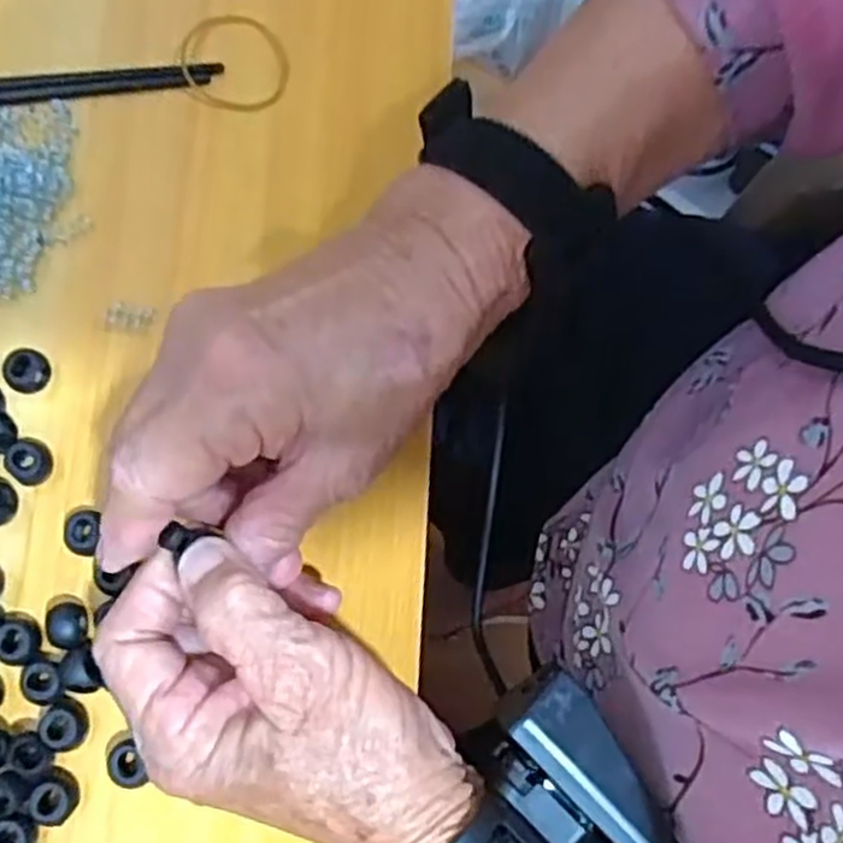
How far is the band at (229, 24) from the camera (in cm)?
38.2
